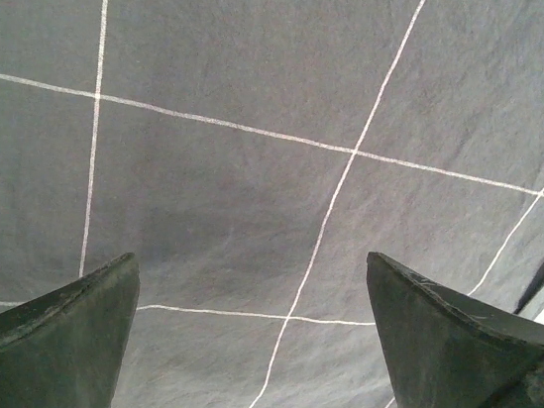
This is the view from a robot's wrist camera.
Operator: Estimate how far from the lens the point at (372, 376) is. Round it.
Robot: 0.24 m
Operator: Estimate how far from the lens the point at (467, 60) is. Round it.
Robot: 0.14 m
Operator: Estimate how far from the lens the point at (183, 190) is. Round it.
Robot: 0.15 m
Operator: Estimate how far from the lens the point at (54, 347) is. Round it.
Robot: 0.08 m
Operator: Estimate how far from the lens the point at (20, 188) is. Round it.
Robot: 0.13 m
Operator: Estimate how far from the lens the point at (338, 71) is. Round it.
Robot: 0.13 m
